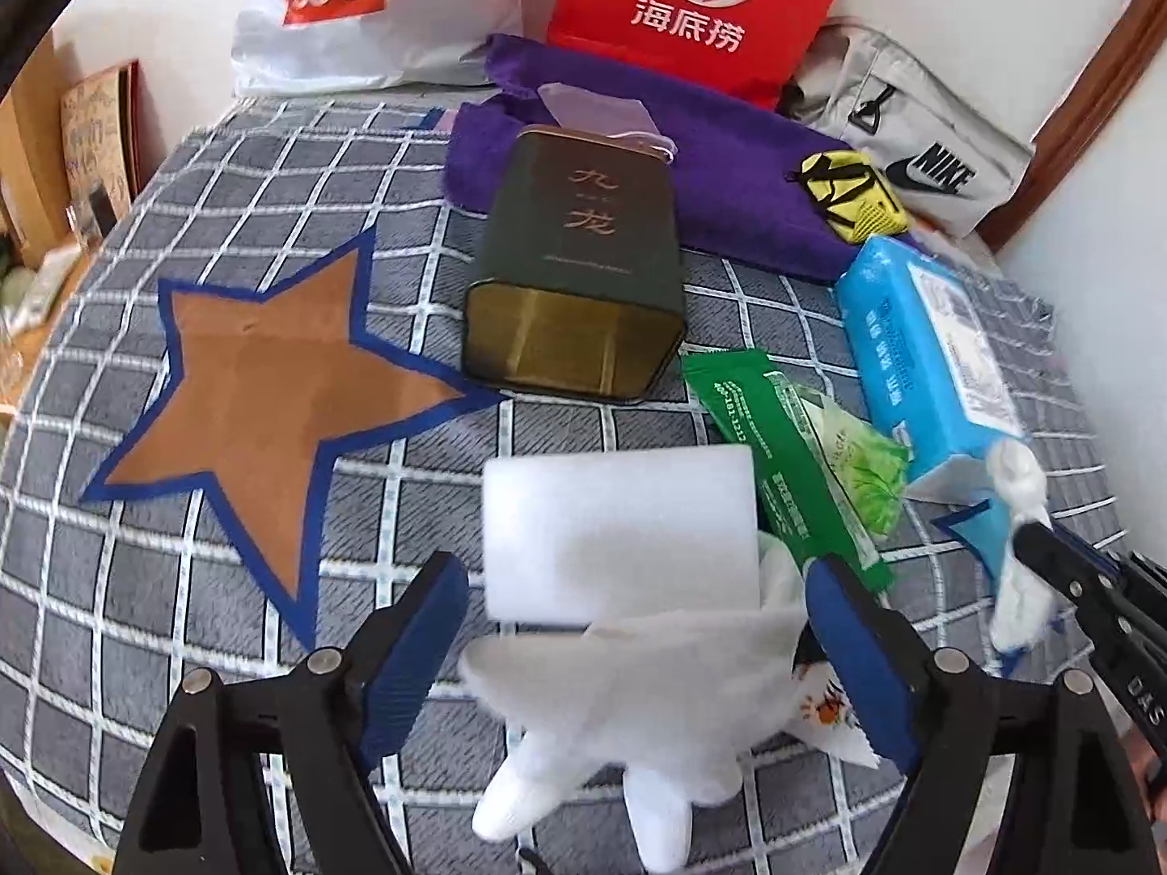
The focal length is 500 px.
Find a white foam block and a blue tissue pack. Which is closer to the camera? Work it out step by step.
White foam block: pixel (589, 537), depth ≈ 13.5 cm
Blue tissue pack: pixel (935, 387), depth ≈ 21.7 cm
Comparison: 13.5 < 21.7
Answer: white foam block
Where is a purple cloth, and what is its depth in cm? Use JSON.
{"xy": [737, 205], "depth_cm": 26.7}
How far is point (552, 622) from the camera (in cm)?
13.4
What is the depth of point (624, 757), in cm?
10.2
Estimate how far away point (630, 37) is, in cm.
33.0
